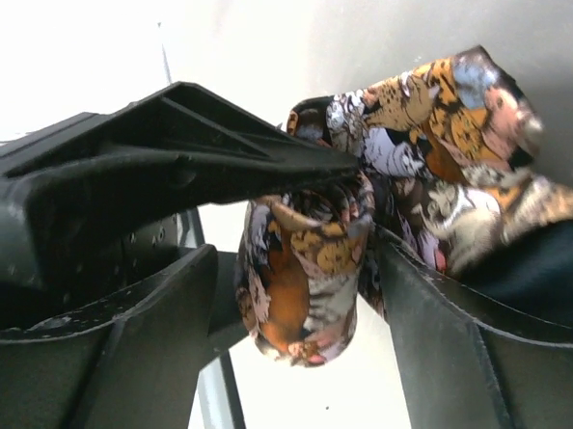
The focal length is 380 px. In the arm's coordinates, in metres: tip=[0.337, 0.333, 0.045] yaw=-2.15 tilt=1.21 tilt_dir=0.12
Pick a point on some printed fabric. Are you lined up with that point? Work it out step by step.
Printed fabric: at (442, 135)
Going straight down, the gripper lands at: (299, 252)
Gap right in the image ≈ 0.054 m
Gap up in the image ≈ 0.042 m
Image right, in the arm's axes = (cos(yaw), sin(yaw)) = (cos(-2.15), sin(-2.15)) = (-0.547, -0.837)
Image up, in the arm's axes = (-sin(yaw), cos(yaw)) = (0.837, -0.547)
Move = gap right × image right + gap up × image up = 0.054 × (-0.547, -0.837) + 0.042 × (0.837, -0.547) = (0.006, -0.068) m
Target = tip + move = (0.337, 0.333) + (0.006, -0.068) = (0.343, 0.265) m
Distance to move = √(0.006² + (-0.068)²) = 0.068 m
Lined up (within 0.02 m)? 0.068 ≥ 0.02, so no
